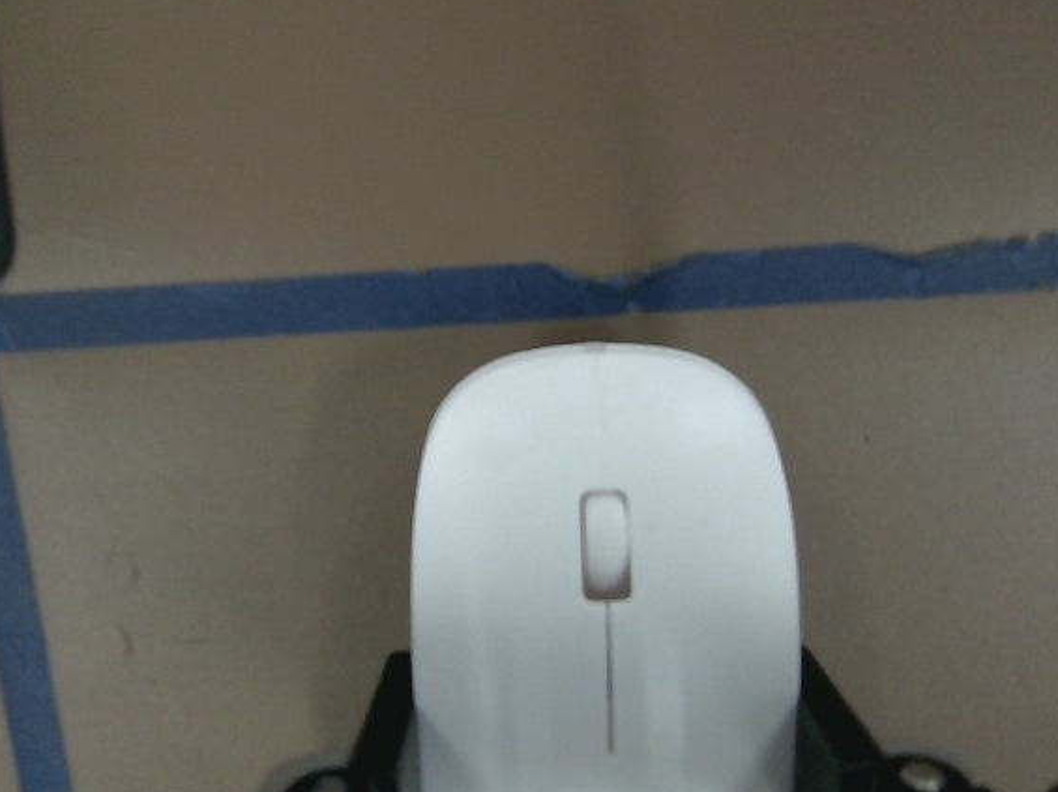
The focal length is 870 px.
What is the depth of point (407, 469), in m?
0.173
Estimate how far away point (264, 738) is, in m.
0.177
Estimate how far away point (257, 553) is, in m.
0.172
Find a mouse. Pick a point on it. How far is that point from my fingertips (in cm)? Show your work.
Where the fingertips would meet: pixel (595, 693), depth ≈ 16.0 cm
Mouse: pixel (605, 572), depth ≈ 14.0 cm
Ahead = object depth - fingertip depth = 14.0 - 16.0 = -2.0 cm
Right of the fingertips ≈ 0.0 cm
Down from the fingertips ≈ -2.7 cm
Straight-line distance = √(ahead² + right² + down²) = √((-2.0)² + 0.0² + (-2.7)²) = 3.4 cm
